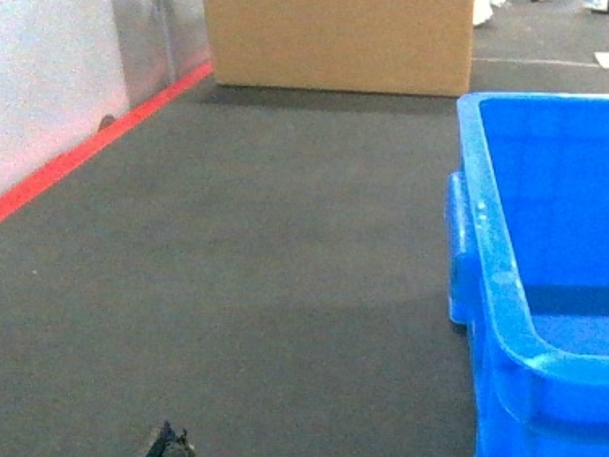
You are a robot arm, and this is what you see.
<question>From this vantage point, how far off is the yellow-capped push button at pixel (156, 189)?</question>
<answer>Not visible.</answer>
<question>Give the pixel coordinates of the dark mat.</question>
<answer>(242, 303)</answer>
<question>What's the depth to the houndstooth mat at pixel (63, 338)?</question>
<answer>Houndstooth mat not found.</answer>
